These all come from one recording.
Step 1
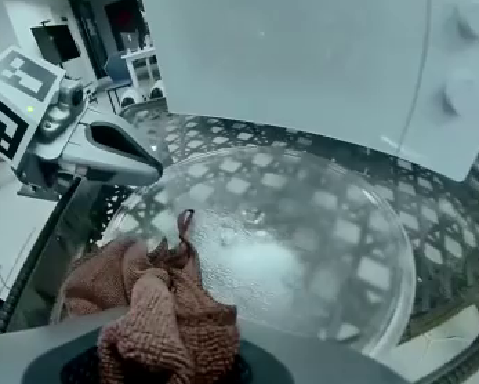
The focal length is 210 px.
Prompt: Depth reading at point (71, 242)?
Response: Approximately 172 mm.

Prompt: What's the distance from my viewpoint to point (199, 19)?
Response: Around 238 mm.

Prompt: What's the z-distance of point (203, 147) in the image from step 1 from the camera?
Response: Approximately 325 mm.

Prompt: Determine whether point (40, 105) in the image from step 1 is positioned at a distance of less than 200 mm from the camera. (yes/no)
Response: yes

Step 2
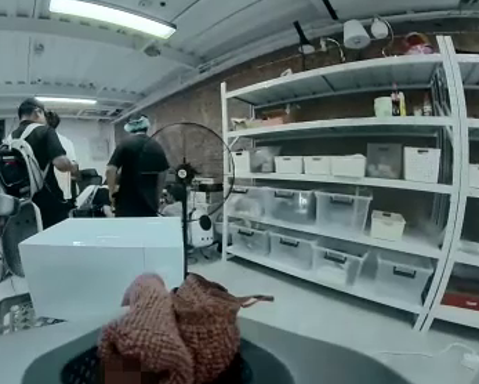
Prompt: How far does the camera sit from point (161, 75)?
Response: It's roughly 3470 mm from the lens.

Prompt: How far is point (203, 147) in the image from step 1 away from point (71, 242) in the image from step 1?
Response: That's roughly 235 mm.

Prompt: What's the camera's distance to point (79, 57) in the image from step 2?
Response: 2199 mm from the camera.

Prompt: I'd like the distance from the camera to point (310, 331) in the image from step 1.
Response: It's 138 mm away.

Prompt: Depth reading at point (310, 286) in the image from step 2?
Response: Its depth is about 1935 mm.

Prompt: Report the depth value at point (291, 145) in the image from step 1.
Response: I'd estimate 321 mm.

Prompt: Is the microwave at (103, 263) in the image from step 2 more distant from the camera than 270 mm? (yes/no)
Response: yes

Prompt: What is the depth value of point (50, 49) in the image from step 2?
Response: 1741 mm from the camera.

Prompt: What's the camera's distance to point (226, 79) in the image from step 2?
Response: Depth: 2875 mm.

